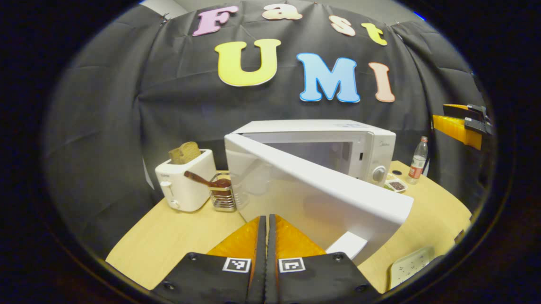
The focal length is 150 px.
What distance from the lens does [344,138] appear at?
1.130 feet

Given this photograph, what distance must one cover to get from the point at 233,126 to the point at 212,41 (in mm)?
607

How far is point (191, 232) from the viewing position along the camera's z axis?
324 mm

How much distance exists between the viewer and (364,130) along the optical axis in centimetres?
34.2

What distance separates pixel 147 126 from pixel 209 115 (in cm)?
40.0

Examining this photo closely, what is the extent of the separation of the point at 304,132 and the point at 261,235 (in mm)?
278

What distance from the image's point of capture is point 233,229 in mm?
363

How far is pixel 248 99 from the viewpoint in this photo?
70.6 cm

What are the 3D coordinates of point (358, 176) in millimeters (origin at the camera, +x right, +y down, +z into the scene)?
(257, 82, 384)

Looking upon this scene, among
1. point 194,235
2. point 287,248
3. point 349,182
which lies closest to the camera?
point 287,248

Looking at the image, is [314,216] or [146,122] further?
[146,122]

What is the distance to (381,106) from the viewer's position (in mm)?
717

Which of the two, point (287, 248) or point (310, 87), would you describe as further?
point (310, 87)

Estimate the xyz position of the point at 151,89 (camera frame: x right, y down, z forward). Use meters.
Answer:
(-0.679, -0.401, 0.593)

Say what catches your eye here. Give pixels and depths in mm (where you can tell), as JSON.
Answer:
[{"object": "toaster", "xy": [186, 181], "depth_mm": 385}, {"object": "desk", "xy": [174, 240], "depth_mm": 275}, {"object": "microwave oven", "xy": [344, 151]}]

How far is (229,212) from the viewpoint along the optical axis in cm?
43.7

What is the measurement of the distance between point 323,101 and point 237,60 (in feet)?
1.715

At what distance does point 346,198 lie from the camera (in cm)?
10.2
